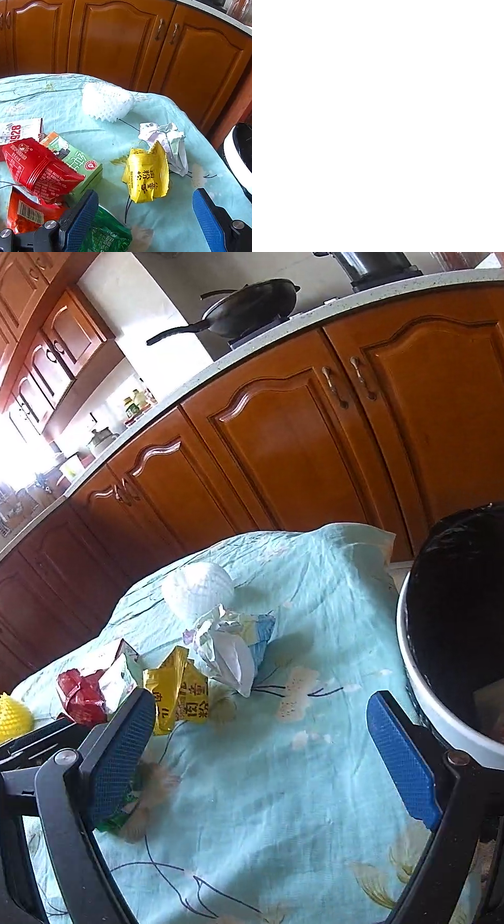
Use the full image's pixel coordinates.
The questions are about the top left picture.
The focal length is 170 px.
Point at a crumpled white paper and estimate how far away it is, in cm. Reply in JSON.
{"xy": [169, 142], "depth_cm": 20.6}
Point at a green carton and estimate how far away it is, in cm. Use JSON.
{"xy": [78, 163], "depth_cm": 17.6}
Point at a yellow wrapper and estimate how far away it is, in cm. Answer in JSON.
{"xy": [147, 177], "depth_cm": 17.1}
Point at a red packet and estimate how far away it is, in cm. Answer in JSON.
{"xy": [42, 169], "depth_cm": 12.4}
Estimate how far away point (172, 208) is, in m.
0.197
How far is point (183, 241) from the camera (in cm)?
17.0
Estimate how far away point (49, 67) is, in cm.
73.9
